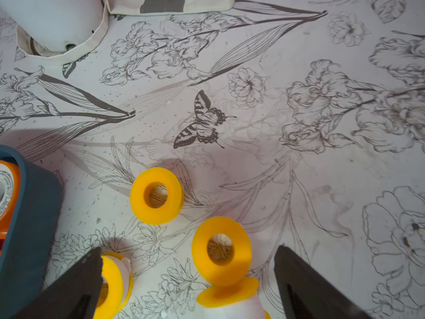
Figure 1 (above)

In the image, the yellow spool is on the left.
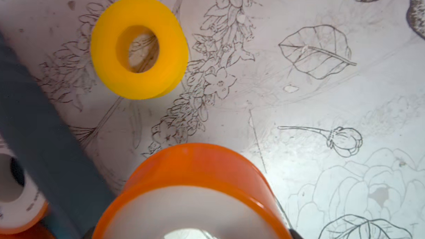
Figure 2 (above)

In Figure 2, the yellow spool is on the left.
